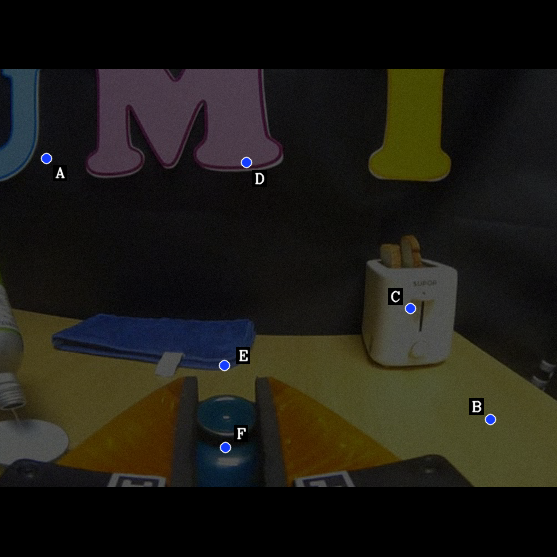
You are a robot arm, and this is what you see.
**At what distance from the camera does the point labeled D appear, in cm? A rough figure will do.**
60

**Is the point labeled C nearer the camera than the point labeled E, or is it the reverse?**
point labeled C

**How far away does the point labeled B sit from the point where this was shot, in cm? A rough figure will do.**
35

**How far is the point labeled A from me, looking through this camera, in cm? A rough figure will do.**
60

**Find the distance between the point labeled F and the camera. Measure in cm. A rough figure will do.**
11

